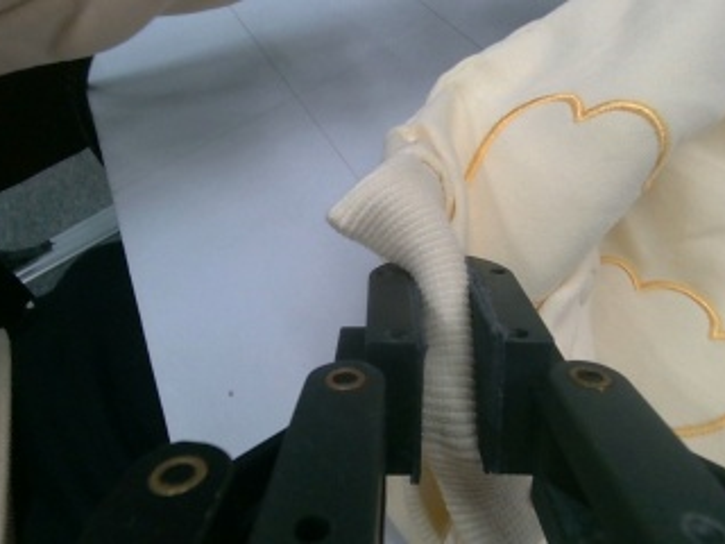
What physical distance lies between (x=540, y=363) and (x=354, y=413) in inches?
1.21

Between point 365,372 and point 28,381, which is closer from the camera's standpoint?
point 365,372

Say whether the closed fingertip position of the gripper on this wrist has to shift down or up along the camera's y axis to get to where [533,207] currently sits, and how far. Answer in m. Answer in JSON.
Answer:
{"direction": "up", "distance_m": 0.025}

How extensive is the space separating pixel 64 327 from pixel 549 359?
30.4 centimetres

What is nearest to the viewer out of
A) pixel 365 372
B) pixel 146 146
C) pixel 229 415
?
pixel 365 372

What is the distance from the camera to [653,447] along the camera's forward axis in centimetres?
5.5

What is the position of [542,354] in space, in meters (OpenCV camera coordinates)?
(0.028, 0.013, 0.075)

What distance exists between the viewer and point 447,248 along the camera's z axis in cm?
9.4

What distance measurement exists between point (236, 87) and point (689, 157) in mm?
230

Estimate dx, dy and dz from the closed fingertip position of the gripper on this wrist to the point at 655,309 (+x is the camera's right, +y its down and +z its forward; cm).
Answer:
(7.7, 0.5, 3.8)

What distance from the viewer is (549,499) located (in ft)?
0.234

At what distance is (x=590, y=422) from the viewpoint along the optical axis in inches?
2.35

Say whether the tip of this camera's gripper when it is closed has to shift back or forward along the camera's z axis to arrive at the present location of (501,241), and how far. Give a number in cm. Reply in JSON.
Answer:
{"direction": "forward", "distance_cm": 2.7}

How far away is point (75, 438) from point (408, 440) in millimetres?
245

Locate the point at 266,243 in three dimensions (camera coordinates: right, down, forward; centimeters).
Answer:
(-4.1, -1.2, 21.4)

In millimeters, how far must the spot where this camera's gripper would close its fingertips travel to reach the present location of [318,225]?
110

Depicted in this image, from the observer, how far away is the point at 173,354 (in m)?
0.196

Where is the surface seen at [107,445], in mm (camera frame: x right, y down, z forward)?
(-129, 88, 257)

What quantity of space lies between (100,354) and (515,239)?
0.243m

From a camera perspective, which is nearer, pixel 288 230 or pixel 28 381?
pixel 288 230

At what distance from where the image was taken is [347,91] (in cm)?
25.8

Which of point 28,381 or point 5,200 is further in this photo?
point 5,200

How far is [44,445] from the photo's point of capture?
26.2cm

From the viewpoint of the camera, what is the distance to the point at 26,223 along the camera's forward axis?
1.311m

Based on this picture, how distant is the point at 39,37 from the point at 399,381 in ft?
0.835

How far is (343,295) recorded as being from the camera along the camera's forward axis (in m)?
0.190

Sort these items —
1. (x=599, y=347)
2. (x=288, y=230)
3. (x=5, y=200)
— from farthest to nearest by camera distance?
(x=5, y=200) > (x=288, y=230) > (x=599, y=347)
